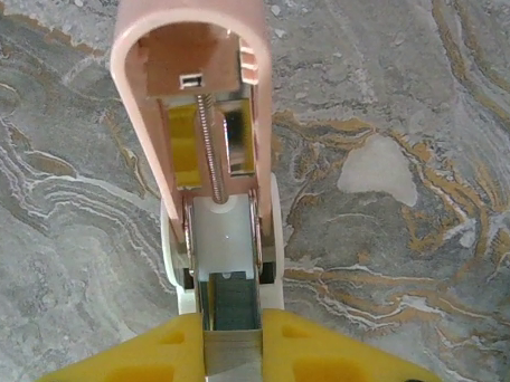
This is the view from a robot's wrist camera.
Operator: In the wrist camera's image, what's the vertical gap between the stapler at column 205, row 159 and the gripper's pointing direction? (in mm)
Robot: Up: 37 mm.
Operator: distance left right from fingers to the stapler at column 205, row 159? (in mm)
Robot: Left: 6 mm.
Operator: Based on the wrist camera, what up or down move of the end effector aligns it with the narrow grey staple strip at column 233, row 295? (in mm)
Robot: Up: 4 mm.
